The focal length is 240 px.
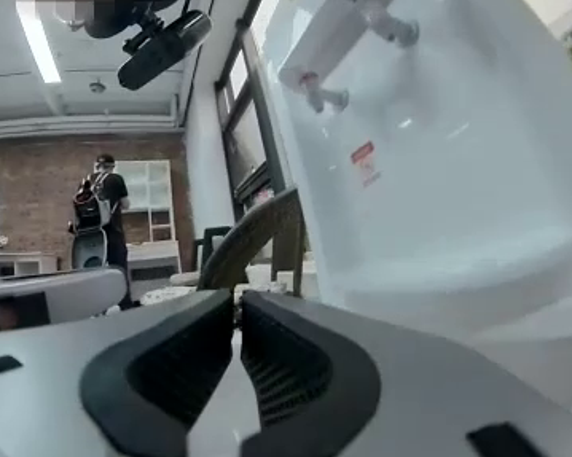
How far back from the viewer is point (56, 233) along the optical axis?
7.340 feet

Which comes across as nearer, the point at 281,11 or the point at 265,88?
the point at 281,11

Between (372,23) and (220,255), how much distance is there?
42.2cm

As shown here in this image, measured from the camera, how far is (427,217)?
0.665 ft

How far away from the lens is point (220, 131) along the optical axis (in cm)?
240.6

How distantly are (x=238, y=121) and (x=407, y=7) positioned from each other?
7.660ft

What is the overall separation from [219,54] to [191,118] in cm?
90.8

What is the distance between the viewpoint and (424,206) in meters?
0.203

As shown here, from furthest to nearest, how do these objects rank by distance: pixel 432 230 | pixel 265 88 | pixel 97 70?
pixel 97 70 > pixel 265 88 > pixel 432 230

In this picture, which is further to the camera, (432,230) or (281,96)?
(281,96)

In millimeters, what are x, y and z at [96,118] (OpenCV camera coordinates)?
(-2445, -1351, 2294)

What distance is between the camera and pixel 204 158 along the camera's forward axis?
2.297 metres

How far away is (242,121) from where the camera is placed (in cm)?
218.3

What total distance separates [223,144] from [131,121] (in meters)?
1.490

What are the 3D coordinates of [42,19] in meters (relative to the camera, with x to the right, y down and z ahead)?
(-1.903, -1.583, 0.831)

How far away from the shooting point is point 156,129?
115.32 inches

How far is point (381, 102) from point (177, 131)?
3.613 m

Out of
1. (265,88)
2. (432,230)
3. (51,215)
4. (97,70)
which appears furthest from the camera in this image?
(51,215)

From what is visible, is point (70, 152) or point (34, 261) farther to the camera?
point (70, 152)

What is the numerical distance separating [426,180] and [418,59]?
108 mm

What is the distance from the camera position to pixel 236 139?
2.358 m

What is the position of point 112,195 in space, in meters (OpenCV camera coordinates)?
(-1.484, -0.237, 1.728)

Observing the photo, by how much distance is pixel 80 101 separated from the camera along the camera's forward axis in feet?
7.260
